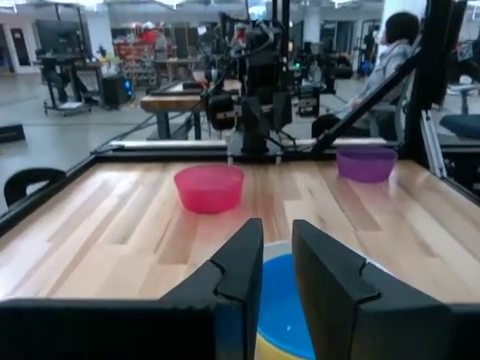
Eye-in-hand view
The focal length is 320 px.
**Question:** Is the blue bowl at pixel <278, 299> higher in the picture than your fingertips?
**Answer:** no

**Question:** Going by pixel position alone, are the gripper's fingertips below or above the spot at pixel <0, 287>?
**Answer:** above

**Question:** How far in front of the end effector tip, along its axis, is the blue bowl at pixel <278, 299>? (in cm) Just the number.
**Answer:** 16.6

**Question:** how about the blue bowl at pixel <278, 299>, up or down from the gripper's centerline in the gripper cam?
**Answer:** down

